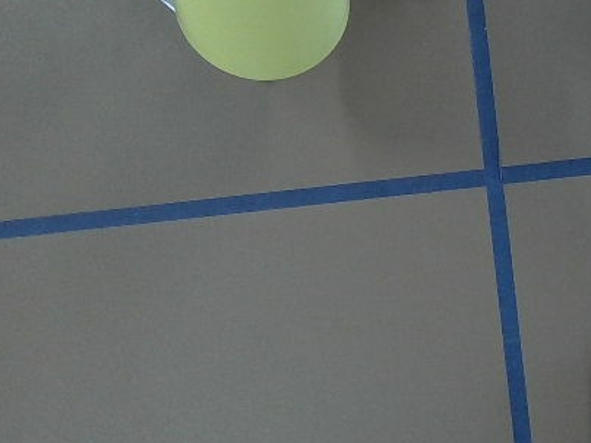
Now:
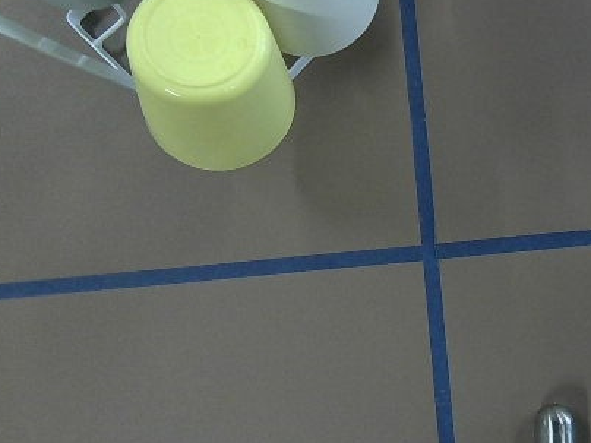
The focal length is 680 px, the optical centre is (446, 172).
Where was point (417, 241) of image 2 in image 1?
[479, 165]
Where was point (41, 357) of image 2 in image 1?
[67, 299]
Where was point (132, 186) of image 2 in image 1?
[158, 108]
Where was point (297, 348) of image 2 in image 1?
[350, 284]
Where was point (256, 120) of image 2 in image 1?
[315, 13]
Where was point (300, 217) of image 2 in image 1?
[348, 140]
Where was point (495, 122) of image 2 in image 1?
[565, 29]
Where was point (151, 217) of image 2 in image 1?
[181, 142]
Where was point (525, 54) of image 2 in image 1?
out of view
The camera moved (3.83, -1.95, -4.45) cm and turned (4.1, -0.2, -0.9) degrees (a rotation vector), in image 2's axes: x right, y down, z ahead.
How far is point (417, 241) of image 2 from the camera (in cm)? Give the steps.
In image 1: (479, 165)
Lens distortion: small
Corrected for the turn = (479, 165) rotated by (-4.1, 0.2, 0.9) degrees = (481, 214)
Parallax in x = 481 − 417 = 64 px
Pixels from centre = 481 − 446 = 35 px
Depth = (focal length × move right − pixels from centre × move ahead) / parallax = (680 × 3.83 − 35 × (-4.45)) / 64 = (2604.4 − (-155.75)) / 64 = 2760.15 / 64 = 43.1 cm
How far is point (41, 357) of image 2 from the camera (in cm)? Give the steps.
In image 1: (67, 299)
Lens distortion: small
Corrected for the turn = (67, 299) rotated by (-4.1, 0.2, 0.9) degrees = (62, 344)
Parallax in x = 62 − 41 = 21 px
Pixels from centre = 62 − 446 = -384 px
Depth = (focal length × move right − pixels from centre × move ahead) / parallax = (680 × 3.83 − (-384) × (-4.45)) / 21 = (2604.4 − 1708.8) / 21 = 895.6 / 21 = 42.6 cm
